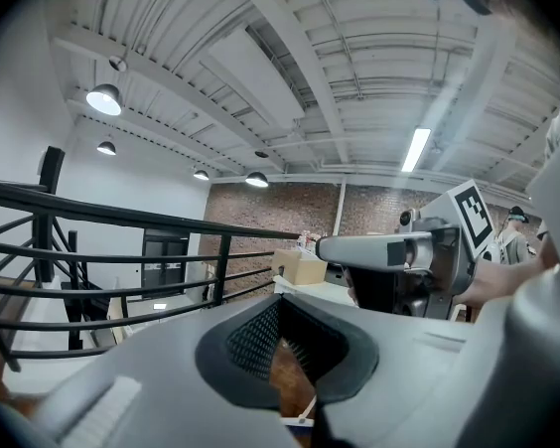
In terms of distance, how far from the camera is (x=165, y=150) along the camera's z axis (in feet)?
14.887

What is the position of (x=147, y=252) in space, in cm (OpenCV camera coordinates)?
(-525.6, 117.3, 477.3)

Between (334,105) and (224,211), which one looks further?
(224,211)

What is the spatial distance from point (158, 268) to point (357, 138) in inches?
308.29

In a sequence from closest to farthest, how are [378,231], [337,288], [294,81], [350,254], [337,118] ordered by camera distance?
[350,254], [337,288], [294,81], [337,118], [378,231]

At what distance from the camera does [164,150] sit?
4.501m

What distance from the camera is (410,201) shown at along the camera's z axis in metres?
2.815

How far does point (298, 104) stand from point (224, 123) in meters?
1.569

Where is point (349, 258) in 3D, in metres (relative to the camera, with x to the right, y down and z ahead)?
(0.057, 0.029, 0.117)

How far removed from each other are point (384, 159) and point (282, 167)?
9.445ft

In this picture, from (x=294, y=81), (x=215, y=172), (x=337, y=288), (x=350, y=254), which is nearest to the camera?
(x=350, y=254)

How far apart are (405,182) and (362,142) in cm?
143.5

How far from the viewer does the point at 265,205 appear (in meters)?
4.928

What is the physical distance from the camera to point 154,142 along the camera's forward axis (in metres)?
4.065

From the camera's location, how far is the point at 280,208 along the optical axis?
460.9 cm

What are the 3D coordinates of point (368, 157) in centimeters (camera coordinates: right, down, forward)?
(219.8, -163.8, 321.4)

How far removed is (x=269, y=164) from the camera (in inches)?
198.64

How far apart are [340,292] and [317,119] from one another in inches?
112.79

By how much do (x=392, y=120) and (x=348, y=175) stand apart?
1836 millimetres

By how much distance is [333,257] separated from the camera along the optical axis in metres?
0.123

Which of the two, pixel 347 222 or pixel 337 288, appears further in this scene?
pixel 347 222

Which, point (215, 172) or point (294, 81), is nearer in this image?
point (294, 81)

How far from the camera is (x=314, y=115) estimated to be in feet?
7.600
